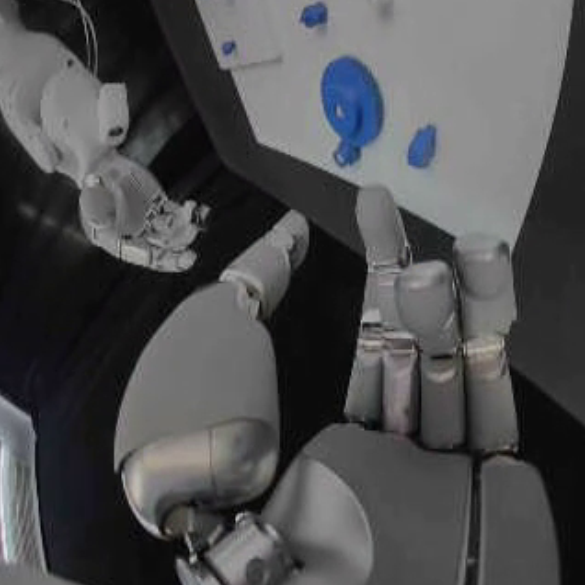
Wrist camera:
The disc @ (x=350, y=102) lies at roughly 16 centimetres from the camera.
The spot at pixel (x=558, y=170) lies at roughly 8 centimetres from the camera.
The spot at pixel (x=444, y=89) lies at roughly 11 centimetres from the camera.
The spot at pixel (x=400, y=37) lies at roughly 11 centimetres from the camera.
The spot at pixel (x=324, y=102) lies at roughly 18 centimetres from the camera.
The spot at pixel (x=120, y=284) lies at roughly 122 centimetres from the camera.
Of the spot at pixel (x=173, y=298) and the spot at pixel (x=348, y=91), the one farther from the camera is the spot at pixel (x=173, y=298).
